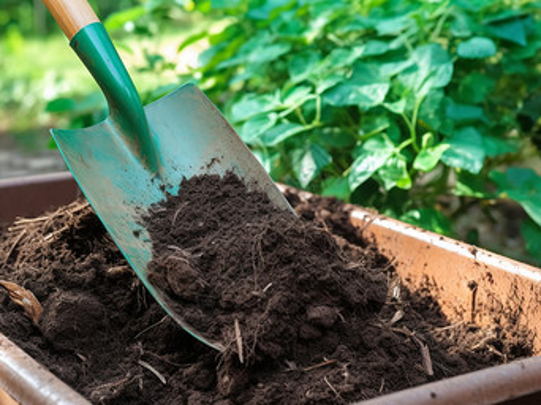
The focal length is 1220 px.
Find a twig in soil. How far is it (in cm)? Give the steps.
Position in the image: (421, 347)
Edges: (404, 328), (432, 374)
Apparent span = sqrt((432 - 404)^2 + (374 - 328)^2) = 54 px
Actual span: about 4.2 cm
Depth = focal length * actual span / apparent span = 1220 * 4.2 / 54 = 94.9 cm
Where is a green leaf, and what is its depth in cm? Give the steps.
Position in the image: (358, 94)
Edges: (325, 97), (388, 90)
Apparent span = sqrt((388 - 325)^2 + (97 - 90)^2) = 63 px
Actual span: about 6.9 cm
Depth = focal length * actual span / apparent span = 1220 * 6.9 / 63 = 133.6 cm
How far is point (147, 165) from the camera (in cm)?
114.7
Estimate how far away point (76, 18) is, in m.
1.159
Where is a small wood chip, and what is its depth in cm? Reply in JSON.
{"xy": [24, 299], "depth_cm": 100.2}
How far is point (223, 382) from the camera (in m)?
0.914
